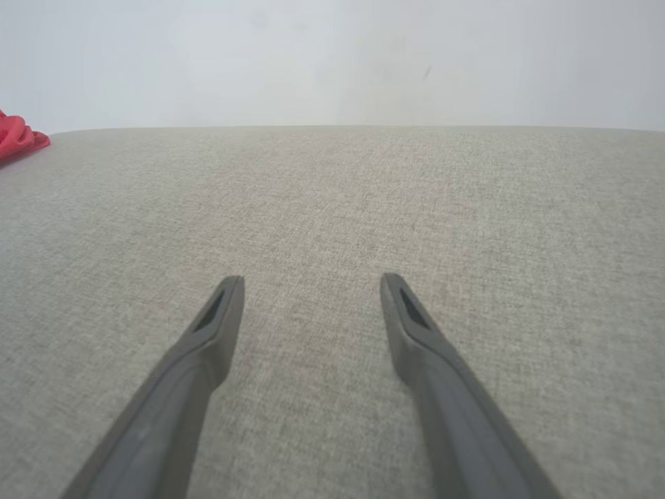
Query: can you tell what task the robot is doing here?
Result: Not clear, the gripper is open with nothing between its fingers.
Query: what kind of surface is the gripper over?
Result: flat, beige-grey, finely textured surface
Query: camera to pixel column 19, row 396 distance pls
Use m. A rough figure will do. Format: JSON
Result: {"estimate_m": 0.10}
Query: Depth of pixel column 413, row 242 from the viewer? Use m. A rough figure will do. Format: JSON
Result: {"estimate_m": 0.13}
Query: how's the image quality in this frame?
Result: It's evenly lit but a bit soft and hazy.
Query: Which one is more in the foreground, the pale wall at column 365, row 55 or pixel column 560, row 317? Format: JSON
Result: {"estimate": "pixel column 560, row 317"}
